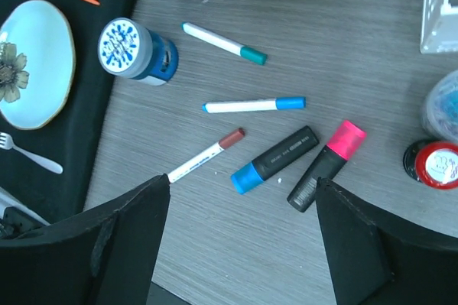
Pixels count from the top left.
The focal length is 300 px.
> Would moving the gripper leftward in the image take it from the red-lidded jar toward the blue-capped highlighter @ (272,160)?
Yes.
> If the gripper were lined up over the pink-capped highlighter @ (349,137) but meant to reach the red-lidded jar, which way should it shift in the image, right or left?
Right.
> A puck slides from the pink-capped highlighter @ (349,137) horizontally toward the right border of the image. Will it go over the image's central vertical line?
No.
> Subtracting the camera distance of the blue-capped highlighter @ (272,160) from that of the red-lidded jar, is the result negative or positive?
Negative.
